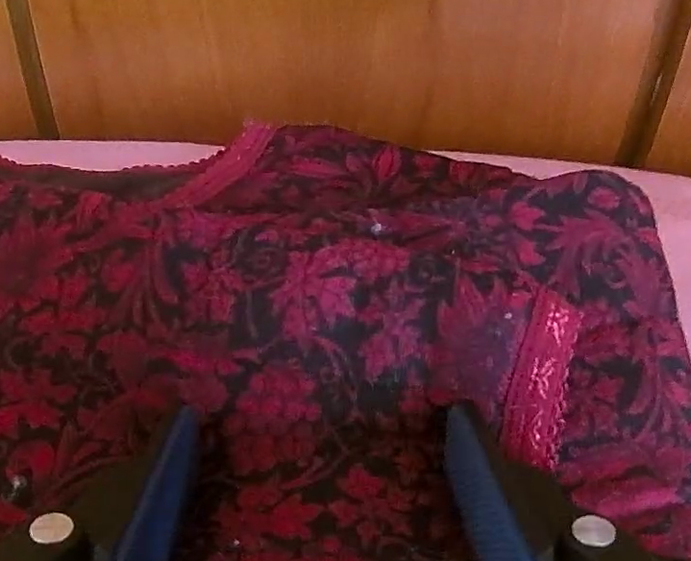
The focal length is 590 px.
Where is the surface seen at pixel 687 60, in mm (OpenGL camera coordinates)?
(212, 134, -302)

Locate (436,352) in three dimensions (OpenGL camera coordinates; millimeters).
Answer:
(21, -16, -132)

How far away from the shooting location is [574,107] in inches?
13.01

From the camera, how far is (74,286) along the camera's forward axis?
0.146 meters

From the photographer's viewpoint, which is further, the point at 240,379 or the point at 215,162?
the point at 215,162

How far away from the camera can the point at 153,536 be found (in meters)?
0.080

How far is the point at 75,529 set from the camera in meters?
0.072

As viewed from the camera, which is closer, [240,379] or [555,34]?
[240,379]

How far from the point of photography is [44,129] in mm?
343

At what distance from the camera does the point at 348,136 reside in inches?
9.12

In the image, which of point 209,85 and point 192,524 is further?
point 209,85

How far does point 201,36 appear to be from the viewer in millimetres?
307

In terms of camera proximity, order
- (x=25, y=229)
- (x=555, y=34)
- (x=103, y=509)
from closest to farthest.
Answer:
(x=103, y=509), (x=25, y=229), (x=555, y=34)

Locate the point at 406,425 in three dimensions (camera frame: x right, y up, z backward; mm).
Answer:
(13, -31, -125)

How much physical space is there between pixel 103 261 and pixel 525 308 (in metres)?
0.110

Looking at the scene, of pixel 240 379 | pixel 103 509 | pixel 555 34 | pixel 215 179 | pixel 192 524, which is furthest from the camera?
pixel 555 34

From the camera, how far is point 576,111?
33.3 centimetres

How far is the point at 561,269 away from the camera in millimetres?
158

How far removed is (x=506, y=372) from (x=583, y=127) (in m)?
0.264

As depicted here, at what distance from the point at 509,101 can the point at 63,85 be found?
27.3 cm

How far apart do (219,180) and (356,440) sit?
130 mm

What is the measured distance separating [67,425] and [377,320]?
7.5 centimetres

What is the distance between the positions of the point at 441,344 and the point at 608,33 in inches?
10.33
